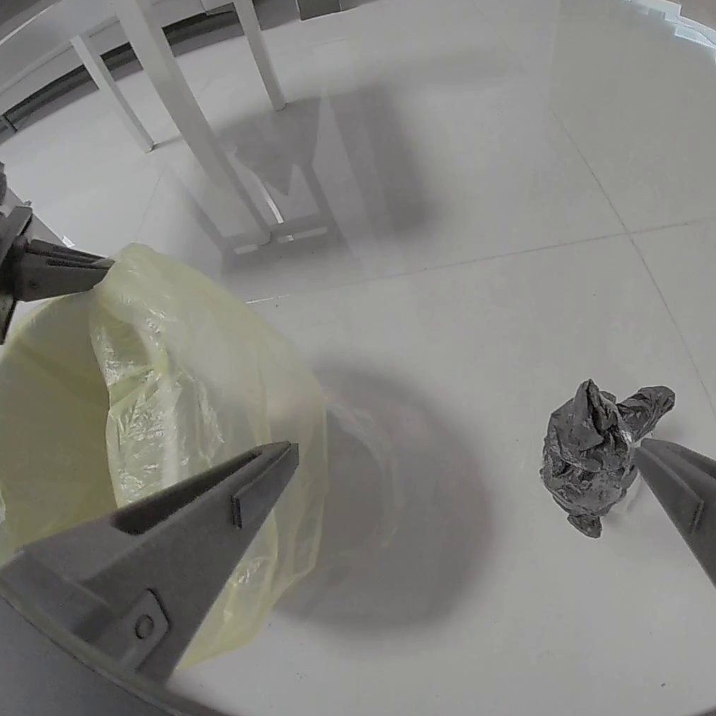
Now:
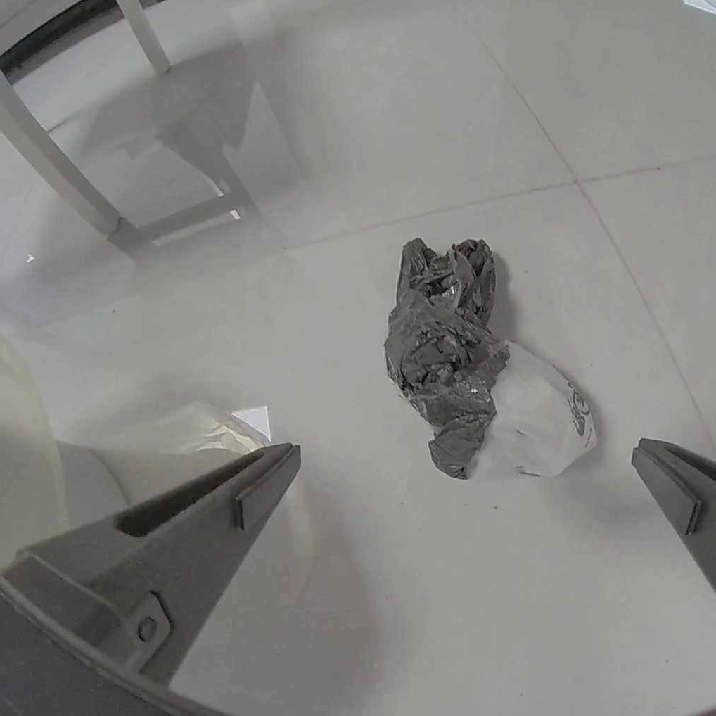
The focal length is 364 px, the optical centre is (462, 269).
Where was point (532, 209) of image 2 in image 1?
[598, 252]
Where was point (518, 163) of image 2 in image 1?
[587, 218]
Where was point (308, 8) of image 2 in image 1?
[404, 65]
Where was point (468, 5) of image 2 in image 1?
[539, 75]
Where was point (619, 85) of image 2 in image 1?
[660, 155]
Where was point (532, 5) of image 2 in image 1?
[590, 76]
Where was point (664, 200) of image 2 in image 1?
[689, 249]
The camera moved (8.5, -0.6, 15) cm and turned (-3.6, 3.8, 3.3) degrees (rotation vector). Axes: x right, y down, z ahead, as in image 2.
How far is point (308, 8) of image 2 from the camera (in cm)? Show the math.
In image 1: (404, 65)
Lens distortion: too large to triangulate
Depth by eye ~ 58.2 cm
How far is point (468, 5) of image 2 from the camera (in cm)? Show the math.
In image 1: (539, 75)
Lens distortion: too large to triangulate
Depth by eye ~ 57.4 cm
